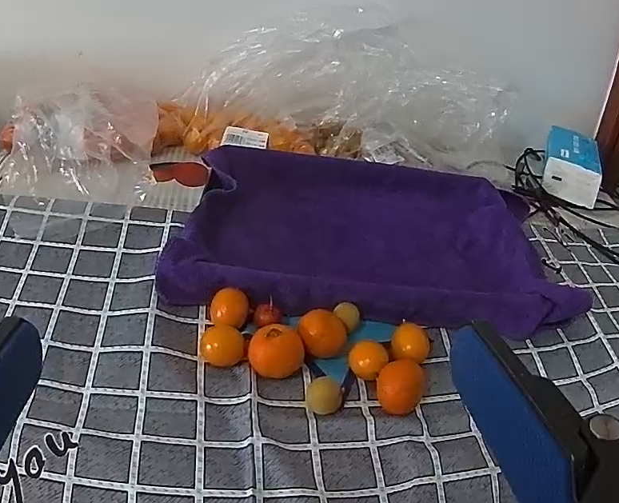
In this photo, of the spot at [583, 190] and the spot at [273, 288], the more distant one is the spot at [583, 190].
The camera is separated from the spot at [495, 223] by 52 centimetres.
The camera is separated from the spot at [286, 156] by 56 centimetres.
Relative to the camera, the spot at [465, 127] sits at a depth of 65 centimetres.
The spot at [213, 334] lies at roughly 36 centimetres from the camera.
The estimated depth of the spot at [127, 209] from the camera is 48 centimetres.
